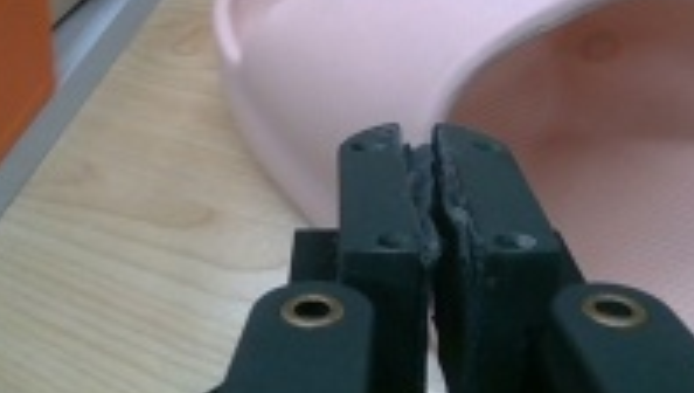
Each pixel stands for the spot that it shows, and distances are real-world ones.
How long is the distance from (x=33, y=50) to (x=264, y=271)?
10.5 cm

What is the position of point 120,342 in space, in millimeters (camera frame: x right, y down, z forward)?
(-62, 40, 213)

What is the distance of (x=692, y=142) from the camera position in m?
0.18

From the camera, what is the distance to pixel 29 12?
0.23 m

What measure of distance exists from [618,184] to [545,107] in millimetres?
27

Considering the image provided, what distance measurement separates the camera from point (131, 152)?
0.25 meters

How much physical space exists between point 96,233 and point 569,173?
0.461 feet

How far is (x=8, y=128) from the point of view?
9.47 inches

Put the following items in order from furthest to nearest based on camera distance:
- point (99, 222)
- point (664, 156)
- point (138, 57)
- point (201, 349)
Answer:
point (138, 57) > point (99, 222) > point (201, 349) > point (664, 156)

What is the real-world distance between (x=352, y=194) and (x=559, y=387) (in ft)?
0.11

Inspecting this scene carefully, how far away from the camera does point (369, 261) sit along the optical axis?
0.258 ft

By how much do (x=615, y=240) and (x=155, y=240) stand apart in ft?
0.42

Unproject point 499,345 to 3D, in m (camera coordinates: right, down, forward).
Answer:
(0.016, 0.015, 0.078)

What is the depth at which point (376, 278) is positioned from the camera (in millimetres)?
79

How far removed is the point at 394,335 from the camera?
0.08 metres

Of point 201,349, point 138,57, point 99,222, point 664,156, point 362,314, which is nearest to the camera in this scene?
point 362,314

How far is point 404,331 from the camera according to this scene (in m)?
0.08

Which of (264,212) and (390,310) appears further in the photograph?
(264,212)

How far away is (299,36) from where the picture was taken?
184mm

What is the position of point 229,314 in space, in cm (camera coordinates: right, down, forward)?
(-3.2, 3.2, 20.9)

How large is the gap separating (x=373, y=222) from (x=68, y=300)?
0.545ft

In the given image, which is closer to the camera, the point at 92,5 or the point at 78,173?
the point at 78,173

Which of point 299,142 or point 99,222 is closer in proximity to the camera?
point 299,142
